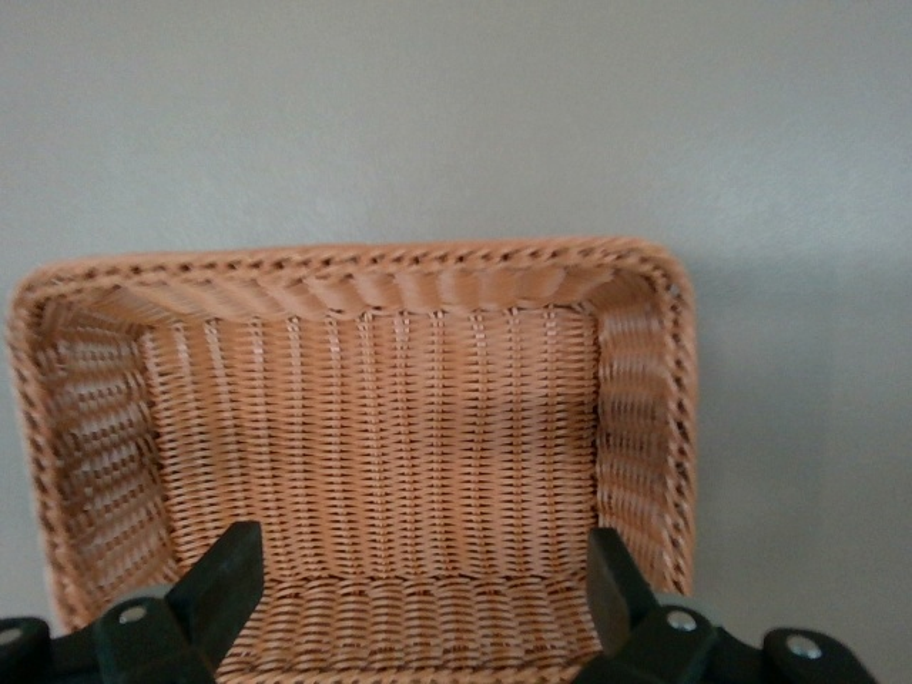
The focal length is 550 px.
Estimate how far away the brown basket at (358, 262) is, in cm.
28.5
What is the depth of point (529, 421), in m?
0.339
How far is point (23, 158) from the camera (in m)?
0.323
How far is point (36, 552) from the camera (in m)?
0.358
